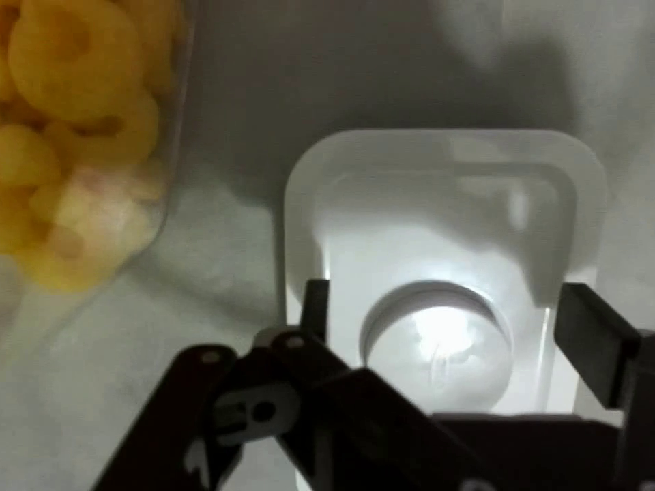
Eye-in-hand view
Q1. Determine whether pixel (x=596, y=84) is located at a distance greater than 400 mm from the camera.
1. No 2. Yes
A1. 1

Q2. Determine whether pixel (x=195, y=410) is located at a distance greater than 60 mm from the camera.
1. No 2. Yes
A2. 2

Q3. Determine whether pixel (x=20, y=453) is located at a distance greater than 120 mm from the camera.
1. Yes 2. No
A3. 1

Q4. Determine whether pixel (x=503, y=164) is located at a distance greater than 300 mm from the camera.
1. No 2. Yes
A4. 1

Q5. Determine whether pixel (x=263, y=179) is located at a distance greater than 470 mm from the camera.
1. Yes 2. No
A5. 2

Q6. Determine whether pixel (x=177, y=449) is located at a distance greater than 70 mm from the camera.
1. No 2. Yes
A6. 2

